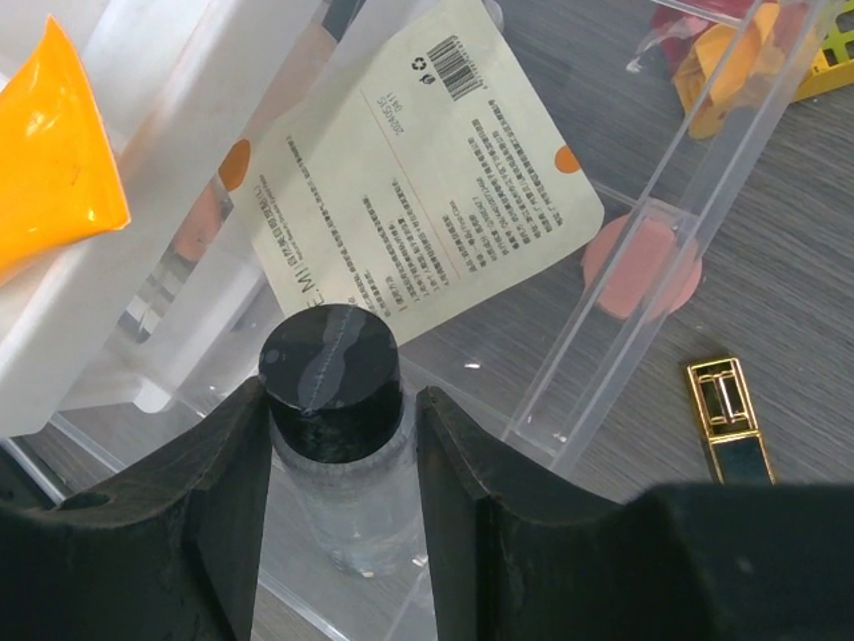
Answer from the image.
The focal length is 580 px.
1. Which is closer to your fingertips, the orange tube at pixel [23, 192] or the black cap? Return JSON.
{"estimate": "black cap"}
